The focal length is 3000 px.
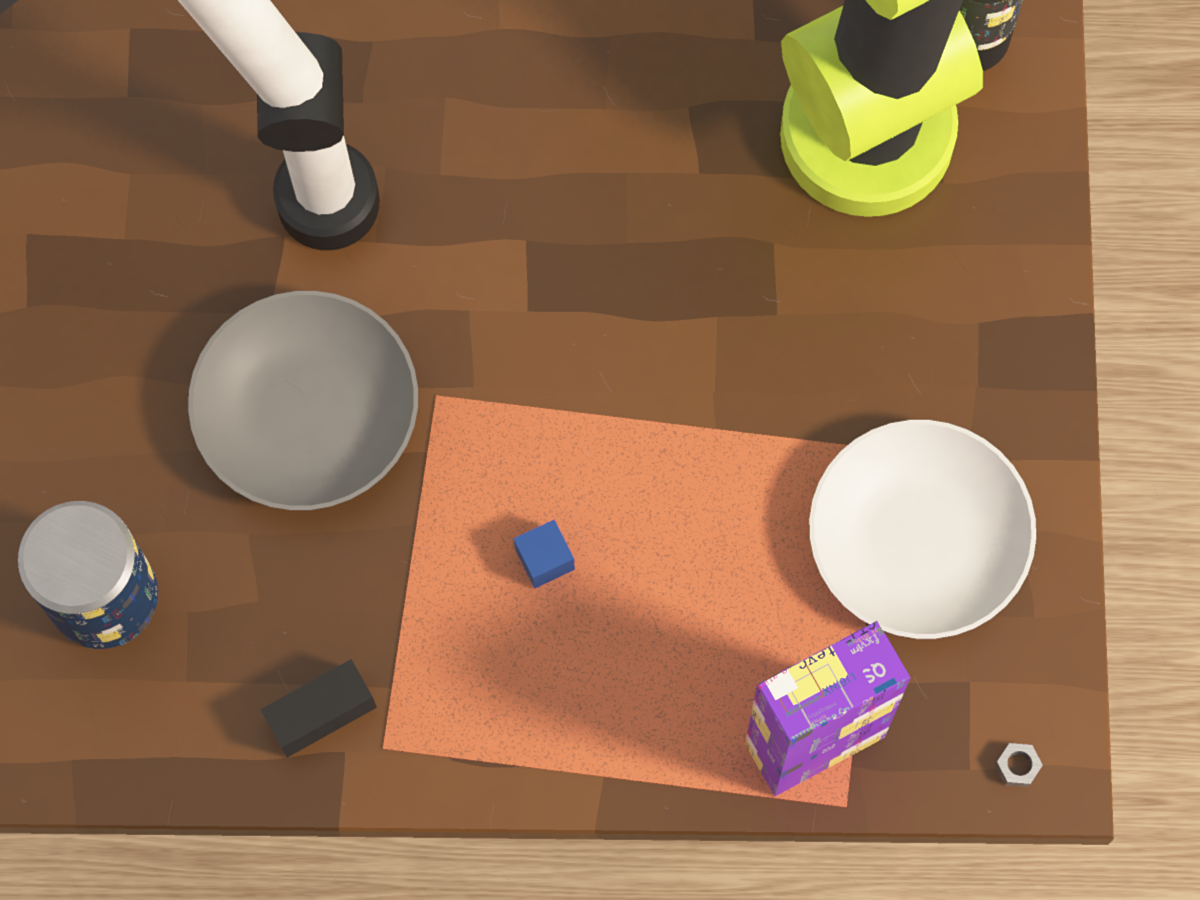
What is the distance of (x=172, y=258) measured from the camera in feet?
6.813

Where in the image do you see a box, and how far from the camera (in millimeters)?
(825,708), 1791 millimeters

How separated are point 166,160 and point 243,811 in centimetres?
46.3

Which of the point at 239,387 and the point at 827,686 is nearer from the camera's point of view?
the point at 827,686

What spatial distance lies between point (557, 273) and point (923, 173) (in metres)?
0.260

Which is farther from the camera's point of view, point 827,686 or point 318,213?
point 318,213

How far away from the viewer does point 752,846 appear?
281.3cm

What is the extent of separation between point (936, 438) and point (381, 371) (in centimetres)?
37.8

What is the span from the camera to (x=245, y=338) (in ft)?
6.694

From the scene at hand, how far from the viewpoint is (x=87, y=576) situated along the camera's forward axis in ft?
6.231

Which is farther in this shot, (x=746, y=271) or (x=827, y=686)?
(x=746, y=271)

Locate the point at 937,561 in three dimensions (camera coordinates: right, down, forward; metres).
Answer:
(0.225, 0.074, 2.005)

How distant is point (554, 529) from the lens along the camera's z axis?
1.987 metres

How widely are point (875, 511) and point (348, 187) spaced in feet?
1.369

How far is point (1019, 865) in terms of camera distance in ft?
9.206

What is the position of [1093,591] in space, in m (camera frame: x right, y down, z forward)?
(0.329, 0.094, 2.004)

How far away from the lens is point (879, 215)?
6.813 feet

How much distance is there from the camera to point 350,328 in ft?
6.703
